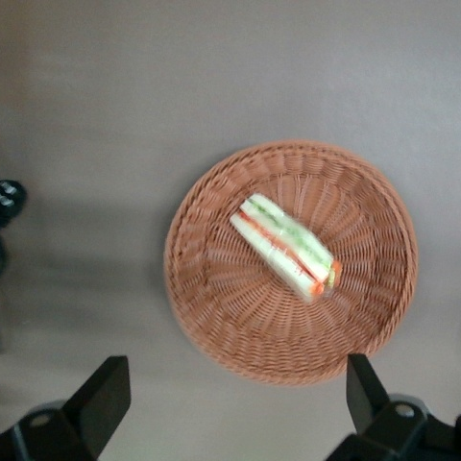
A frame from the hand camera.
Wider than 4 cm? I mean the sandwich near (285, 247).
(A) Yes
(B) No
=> A
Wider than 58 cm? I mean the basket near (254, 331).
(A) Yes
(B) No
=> B
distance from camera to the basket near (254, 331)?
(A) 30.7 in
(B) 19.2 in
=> B
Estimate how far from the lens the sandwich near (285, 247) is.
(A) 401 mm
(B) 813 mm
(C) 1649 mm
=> A
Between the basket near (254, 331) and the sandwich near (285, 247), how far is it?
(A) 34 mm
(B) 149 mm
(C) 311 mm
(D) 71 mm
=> B
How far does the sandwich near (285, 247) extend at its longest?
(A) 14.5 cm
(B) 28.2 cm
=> A
